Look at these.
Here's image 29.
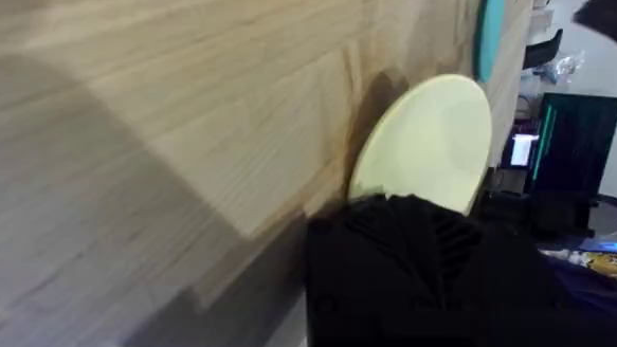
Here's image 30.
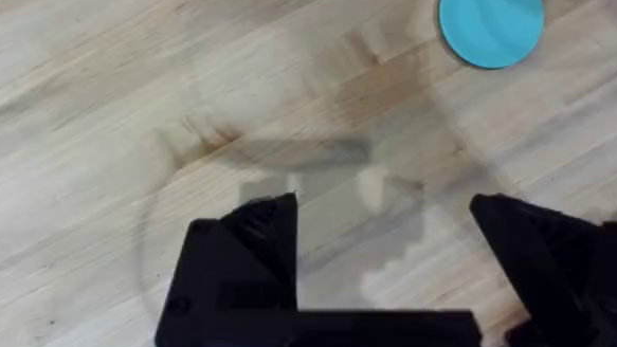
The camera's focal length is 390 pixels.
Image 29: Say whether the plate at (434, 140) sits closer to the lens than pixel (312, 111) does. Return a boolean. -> false
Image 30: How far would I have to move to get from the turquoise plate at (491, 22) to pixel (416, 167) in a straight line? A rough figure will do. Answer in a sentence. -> Measured point to point, the turquoise plate at (491, 22) and pixel (416, 167) are 18 cm apart.
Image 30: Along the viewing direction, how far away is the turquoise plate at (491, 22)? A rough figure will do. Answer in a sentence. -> Looking through the camera, the turquoise plate at (491, 22) is about 42 cm away.
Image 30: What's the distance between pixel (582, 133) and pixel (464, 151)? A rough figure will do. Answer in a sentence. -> The distance of pixel (582, 133) from pixel (464, 151) is about 14 cm.
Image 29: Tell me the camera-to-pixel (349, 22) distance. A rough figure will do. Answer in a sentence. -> Pixel (349, 22) lies at roughly 17 cm from the camera.
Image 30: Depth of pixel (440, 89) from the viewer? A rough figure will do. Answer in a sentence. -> Pixel (440, 89) appears at a camera distance of 42 cm.
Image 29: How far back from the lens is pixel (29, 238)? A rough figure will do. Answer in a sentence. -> The estimated depth of pixel (29, 238) from the camera is 7 cm.
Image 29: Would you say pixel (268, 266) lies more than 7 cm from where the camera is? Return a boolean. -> true
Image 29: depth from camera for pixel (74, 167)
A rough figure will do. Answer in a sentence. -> Seen from the camera, pixel (74, 167) lies at a depth of 8 cm.
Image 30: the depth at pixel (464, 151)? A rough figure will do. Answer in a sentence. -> In camera coordinates, pixel (464, 151) has a depth of 42 cm.
